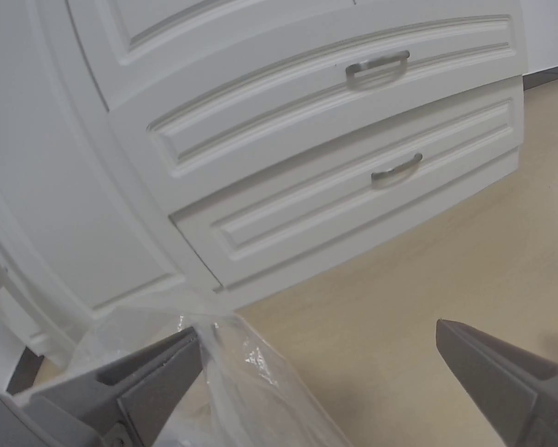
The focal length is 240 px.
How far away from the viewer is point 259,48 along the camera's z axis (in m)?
0.275

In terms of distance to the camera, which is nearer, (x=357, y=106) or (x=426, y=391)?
(x=426, y=391)

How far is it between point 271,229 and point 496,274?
1.335ft

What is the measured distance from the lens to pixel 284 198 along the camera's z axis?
0.407 metres

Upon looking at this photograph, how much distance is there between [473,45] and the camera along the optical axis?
267 millimetres

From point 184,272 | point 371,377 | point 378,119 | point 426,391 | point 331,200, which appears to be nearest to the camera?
point 426,391

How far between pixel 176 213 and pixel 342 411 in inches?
15.30

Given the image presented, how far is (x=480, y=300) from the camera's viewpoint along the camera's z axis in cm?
28.5

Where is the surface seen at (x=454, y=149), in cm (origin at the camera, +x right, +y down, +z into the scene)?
(34.9, -14.8, 38.6)

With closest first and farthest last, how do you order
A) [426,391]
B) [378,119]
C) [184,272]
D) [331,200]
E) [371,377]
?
[426,391], [371,377], [378,119], [331,200], [184,272]

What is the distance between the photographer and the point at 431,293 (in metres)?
0.345

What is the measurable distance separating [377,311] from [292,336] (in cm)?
15.7

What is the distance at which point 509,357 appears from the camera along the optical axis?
44 millimetres

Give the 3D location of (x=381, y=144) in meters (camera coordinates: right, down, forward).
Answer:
(0.173, -0.135, 0.368)

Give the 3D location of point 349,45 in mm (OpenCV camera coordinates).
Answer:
(93, -254, 278)

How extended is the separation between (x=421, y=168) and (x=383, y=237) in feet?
0.551

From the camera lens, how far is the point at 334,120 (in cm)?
33.0

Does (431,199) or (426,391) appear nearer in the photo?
(426,391)

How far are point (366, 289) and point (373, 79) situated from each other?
0.364m

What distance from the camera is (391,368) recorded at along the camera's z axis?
0.945 feet

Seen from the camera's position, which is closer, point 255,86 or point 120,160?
point 255,86

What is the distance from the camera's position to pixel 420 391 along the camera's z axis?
0.242 m

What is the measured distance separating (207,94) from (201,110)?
24 millimetres
